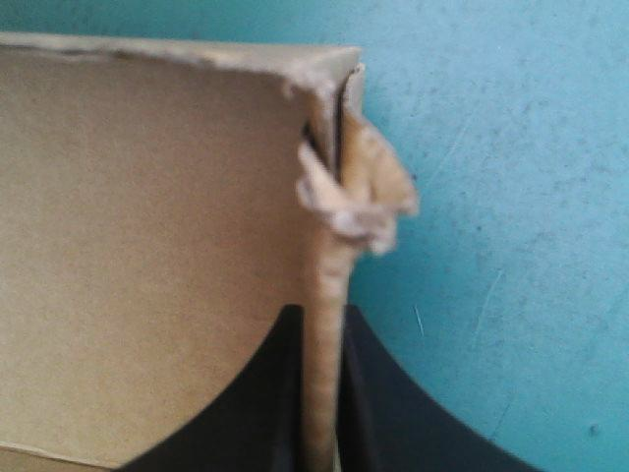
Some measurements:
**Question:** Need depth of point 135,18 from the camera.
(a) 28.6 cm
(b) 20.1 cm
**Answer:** (b) 20.1 cm

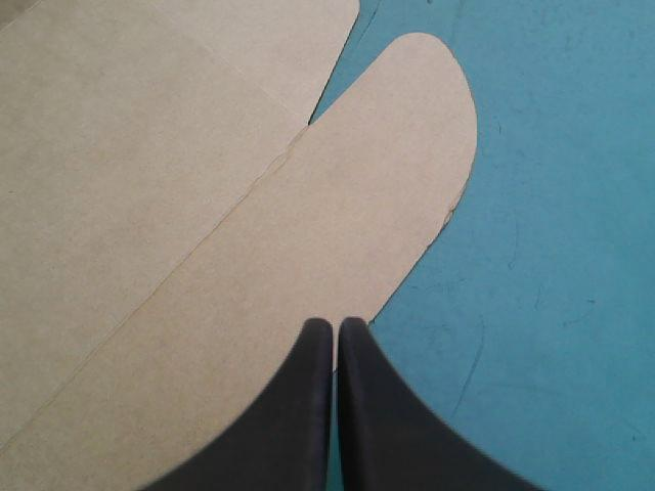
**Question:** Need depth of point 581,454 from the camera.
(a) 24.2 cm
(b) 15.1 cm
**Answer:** (a) 24.2 cm

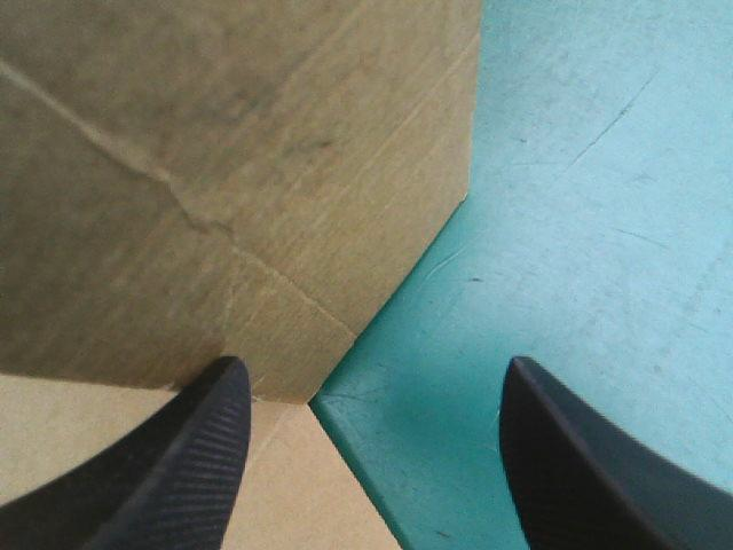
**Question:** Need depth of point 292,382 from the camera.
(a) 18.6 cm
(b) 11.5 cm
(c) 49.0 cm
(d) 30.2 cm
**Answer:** (a) 18.6 cm

